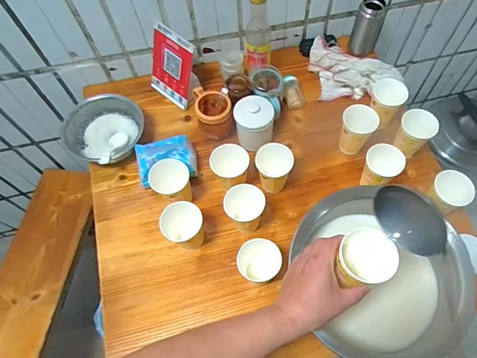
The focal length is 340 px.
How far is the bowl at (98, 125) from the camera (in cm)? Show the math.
Edge pixels: (61, 129), (144, 129)
Real span ≈ 19.5 cm
Span in the image = 144 - 61 = 83 px
Depth = focal length * real span / span in the image = 340 * 19.5 / 83 = 79.9 cm
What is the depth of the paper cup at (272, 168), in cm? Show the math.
Edge pixels: (273, 142), (273, 193)
Real span ≈ 11.1 cm
Span in the image = 193 - 142 = 51 px
Depth = focal length * real span / span in the image = 340 * 11.1 / 51 = 74.0 cm
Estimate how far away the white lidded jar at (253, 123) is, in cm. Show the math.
Edge pixels: (254, 94), (253, 152)
Real span ≈ 13.2 cm
Span in the image = sqrt((254 - 253)^2 + (152 - 94)^2) = 58 px
Depth = focal length * real span / span in the image = 340 * 13.2 / 58 = 77.4 cm
